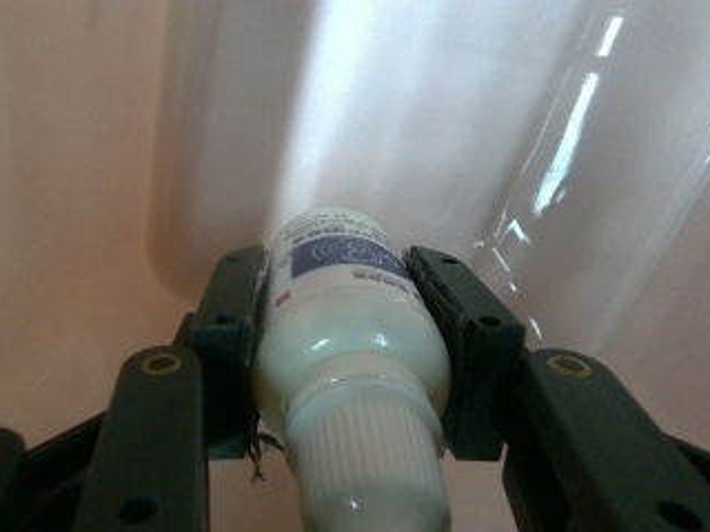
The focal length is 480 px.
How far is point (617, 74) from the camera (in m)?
0.11
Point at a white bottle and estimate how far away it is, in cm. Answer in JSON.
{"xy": [351, 360], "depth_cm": 7.0}
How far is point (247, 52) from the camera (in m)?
0.12
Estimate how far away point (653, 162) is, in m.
0.12
